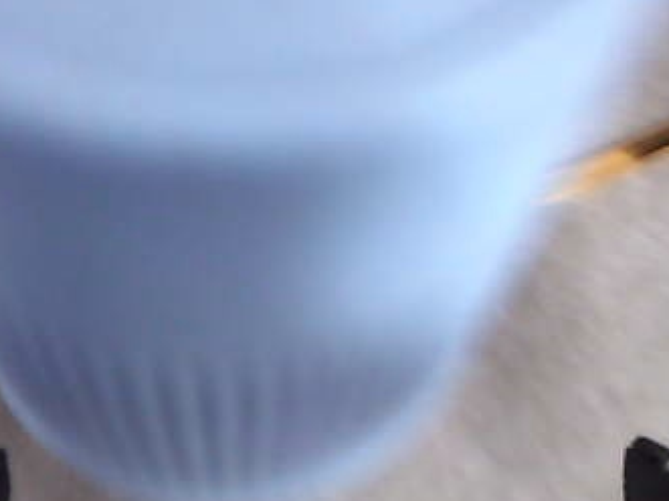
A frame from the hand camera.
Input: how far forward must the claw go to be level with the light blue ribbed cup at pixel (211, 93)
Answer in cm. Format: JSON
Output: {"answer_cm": 1}
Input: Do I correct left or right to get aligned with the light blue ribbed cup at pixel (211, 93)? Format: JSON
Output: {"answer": "left"}
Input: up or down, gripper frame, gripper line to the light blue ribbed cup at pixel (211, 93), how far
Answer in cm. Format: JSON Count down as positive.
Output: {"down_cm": -5}
